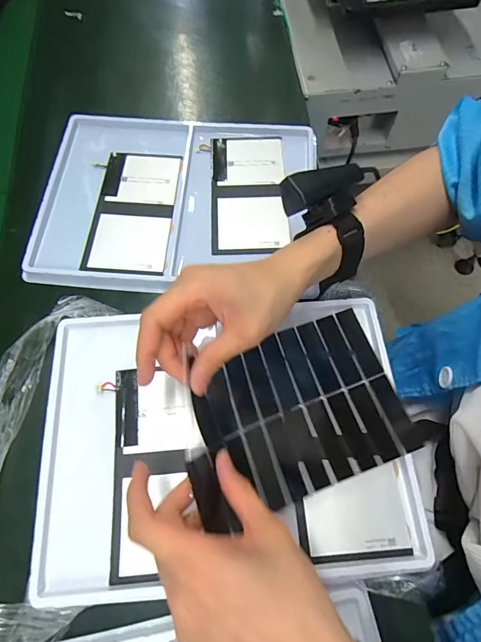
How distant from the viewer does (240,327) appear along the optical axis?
0.278 meters

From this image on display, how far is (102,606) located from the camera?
0.290 meters

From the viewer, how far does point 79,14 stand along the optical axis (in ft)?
2.008

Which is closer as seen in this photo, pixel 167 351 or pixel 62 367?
pixel 167 351

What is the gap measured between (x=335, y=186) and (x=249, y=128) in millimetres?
238

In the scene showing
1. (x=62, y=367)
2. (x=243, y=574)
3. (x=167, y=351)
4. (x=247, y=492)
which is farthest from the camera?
(x=62, y=367)

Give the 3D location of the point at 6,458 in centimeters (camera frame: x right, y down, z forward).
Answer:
(-21.6, 12.7, 34.1)

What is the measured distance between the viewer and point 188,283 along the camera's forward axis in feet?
0.876

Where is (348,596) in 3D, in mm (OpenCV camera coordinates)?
(85, 217, 292)

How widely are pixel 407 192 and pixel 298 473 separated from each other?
27.0 centimetres

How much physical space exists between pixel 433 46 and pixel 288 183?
0.517 metres

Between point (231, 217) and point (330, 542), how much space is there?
1.705ft

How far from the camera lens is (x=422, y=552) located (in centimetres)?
30.0

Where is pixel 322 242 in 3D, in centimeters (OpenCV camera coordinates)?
(6.9, -6.6, 31.0)

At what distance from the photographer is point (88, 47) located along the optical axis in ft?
1.993

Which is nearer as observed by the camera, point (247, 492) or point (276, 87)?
point (247, 492)

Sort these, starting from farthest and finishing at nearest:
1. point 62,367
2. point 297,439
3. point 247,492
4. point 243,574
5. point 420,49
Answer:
point 420,49 > point 62,367 > point 297,439 > point 247,492 > point 243,574

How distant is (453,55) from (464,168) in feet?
1.450

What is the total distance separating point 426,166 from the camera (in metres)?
0.352

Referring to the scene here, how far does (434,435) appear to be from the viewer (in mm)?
385

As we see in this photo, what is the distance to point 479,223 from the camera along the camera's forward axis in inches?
12.69

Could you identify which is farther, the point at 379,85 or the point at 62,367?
the point at 379,85

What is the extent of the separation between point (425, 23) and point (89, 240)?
612 mm
